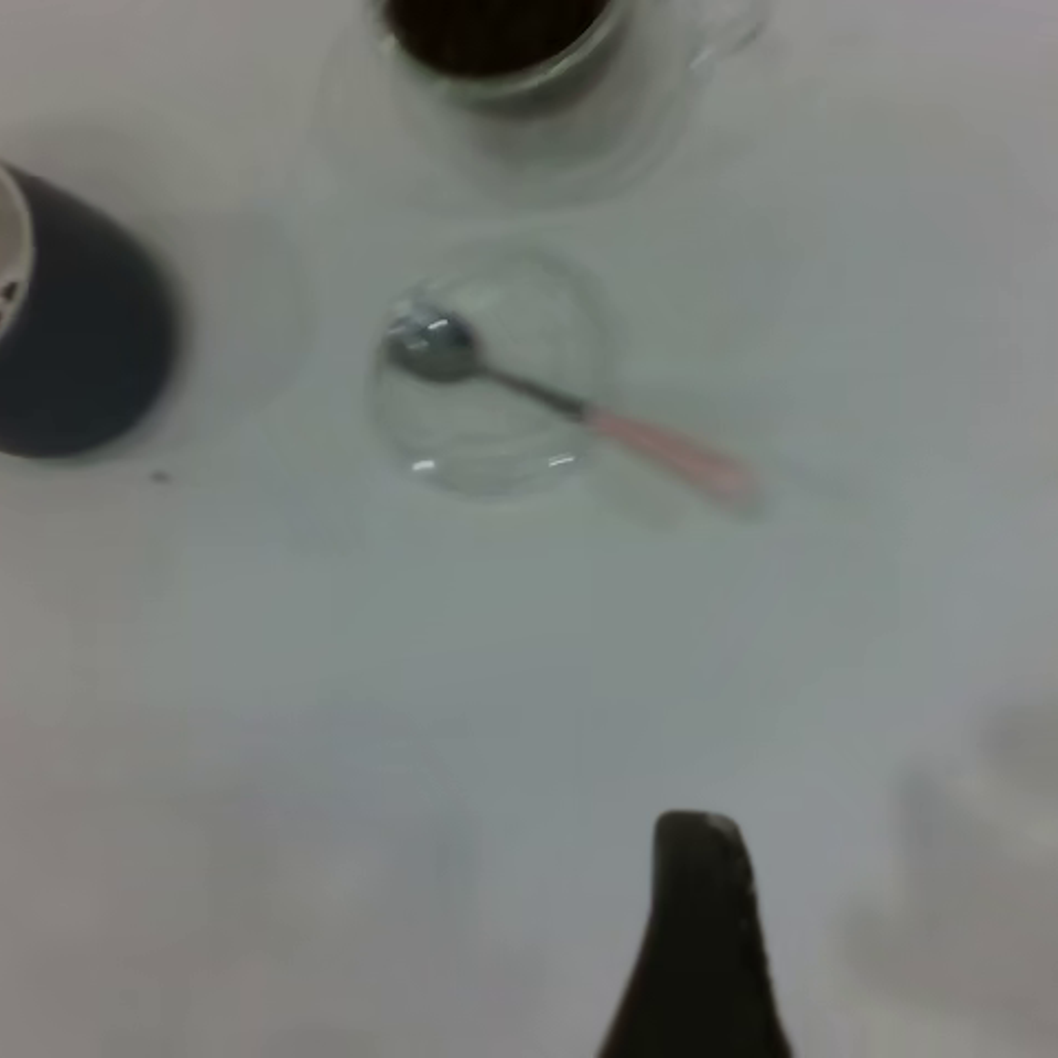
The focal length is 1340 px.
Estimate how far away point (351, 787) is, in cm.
44.7
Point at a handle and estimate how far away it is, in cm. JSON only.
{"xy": [710, 472], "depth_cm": 43.0}
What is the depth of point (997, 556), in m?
0.403
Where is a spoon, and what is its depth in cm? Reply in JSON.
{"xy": [430, 342], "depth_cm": 46.2}
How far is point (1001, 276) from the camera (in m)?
0.416
